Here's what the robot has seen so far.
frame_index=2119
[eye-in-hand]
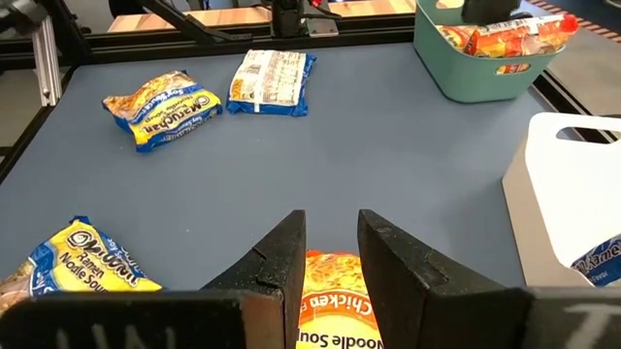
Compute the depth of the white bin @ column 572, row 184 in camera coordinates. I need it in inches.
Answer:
12.0
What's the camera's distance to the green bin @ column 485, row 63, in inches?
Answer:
15.1
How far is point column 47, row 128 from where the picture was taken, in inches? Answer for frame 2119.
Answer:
17.0
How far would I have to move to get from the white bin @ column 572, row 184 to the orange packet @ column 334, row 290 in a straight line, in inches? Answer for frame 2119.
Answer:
10.2
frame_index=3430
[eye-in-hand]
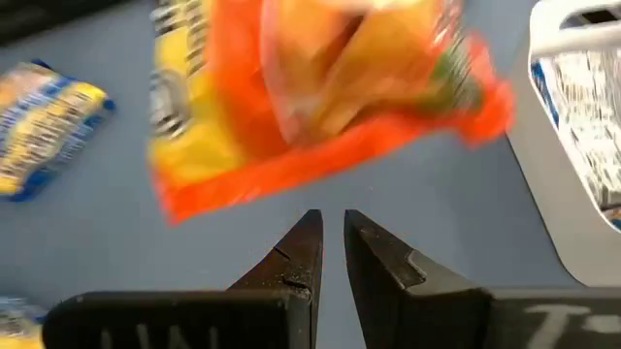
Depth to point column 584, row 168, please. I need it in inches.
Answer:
8.5
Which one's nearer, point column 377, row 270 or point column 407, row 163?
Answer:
point column 377, row 270
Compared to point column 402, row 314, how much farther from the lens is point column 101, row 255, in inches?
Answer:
7.8
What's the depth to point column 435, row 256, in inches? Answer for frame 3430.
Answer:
9.1
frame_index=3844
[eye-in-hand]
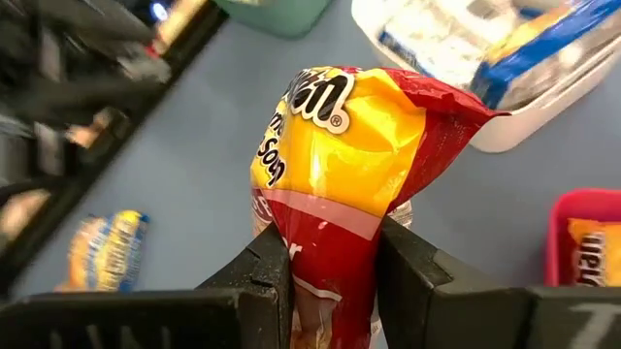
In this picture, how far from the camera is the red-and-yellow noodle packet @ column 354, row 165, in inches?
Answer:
2.9
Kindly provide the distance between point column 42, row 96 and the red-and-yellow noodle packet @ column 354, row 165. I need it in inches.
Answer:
9.4
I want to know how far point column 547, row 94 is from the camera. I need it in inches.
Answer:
8.1
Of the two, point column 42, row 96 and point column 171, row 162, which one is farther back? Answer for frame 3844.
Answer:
point column 171, row 162
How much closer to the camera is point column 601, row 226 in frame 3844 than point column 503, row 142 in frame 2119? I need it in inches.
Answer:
8.1
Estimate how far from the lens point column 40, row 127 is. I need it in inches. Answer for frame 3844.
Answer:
8.8
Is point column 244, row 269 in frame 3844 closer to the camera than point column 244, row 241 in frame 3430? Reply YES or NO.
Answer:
YES
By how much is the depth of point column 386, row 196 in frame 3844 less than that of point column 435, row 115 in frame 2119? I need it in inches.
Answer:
14.0
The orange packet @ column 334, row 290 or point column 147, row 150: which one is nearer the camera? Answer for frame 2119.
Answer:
orange packet @ column 334, row 290
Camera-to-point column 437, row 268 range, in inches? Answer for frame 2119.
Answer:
2.6
